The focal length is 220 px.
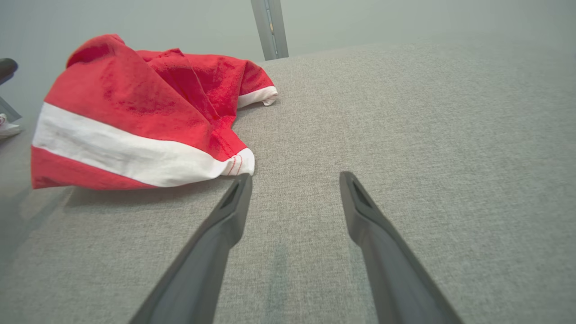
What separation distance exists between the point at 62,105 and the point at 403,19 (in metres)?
0.744

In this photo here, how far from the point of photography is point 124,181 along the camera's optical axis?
0.162 metres

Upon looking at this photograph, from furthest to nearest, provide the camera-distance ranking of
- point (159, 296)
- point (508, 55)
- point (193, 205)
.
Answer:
point (508, 55), point (193, 205), point (159, 296)

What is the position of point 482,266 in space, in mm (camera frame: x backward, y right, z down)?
(-120, 109, 59)

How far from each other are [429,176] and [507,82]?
0.176m

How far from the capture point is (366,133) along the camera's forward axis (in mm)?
198

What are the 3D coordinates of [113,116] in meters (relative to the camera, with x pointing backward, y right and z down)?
(-0.161, -0.129, -0.033)

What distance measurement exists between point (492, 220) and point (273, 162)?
0.508ft

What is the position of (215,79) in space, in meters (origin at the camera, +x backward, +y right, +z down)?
(-0.223, -0.072, -0.082)

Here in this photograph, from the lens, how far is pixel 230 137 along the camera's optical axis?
20.7 cm

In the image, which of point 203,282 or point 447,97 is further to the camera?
point 447,97

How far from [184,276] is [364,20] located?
72.7 cm

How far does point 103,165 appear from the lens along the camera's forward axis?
0.532 feet

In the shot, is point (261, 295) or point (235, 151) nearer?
point (261, 295)

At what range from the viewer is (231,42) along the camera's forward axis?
0.646 metres

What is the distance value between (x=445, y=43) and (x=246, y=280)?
405 mm

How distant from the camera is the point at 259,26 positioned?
0.618m

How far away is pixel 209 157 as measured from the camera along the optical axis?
17.6 cm

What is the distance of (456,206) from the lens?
0.471 feet

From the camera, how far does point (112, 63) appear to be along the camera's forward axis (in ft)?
0.532

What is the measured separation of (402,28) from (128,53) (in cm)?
69.5

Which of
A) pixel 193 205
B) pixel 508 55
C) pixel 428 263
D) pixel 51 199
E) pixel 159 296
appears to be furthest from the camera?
pixel 508 55
